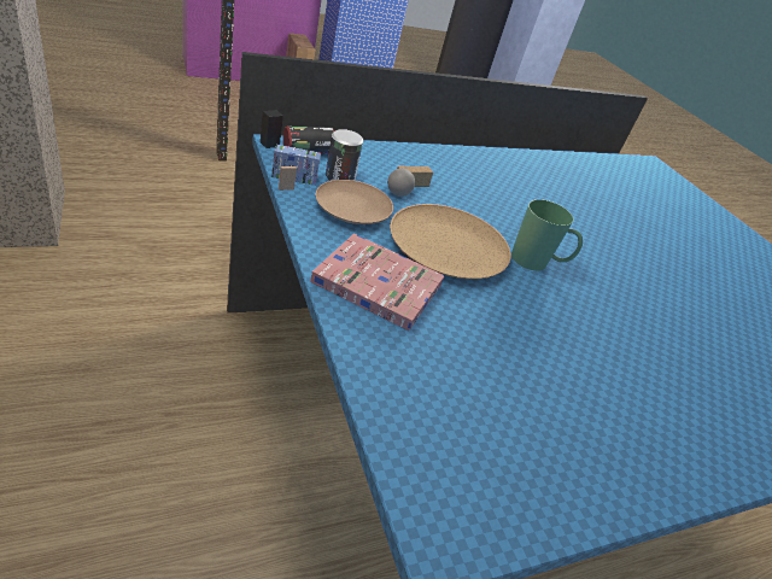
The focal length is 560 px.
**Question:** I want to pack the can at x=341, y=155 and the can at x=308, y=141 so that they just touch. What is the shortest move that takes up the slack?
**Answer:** 2.1in

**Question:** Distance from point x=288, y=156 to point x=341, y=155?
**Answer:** 4.7in

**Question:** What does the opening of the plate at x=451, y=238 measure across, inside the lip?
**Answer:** 10.4in

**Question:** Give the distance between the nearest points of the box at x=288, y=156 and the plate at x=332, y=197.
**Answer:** 1.1in

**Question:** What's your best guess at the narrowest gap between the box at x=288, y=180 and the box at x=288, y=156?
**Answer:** 1.2in

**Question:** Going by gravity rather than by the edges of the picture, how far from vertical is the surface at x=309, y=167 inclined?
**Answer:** 0 deg

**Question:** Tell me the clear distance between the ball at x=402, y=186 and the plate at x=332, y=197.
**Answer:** 1.2in

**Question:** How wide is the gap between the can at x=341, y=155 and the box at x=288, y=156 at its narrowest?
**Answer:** 0.9in

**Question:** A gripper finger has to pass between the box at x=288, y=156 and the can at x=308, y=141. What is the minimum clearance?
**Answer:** 2.9in

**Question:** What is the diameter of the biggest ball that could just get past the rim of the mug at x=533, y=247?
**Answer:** 3.8in

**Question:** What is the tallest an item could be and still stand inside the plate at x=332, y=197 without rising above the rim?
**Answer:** 0.7in

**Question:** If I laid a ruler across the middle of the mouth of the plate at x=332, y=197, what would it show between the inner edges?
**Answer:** 6.7in

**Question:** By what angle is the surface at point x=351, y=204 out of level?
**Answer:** 0 deg

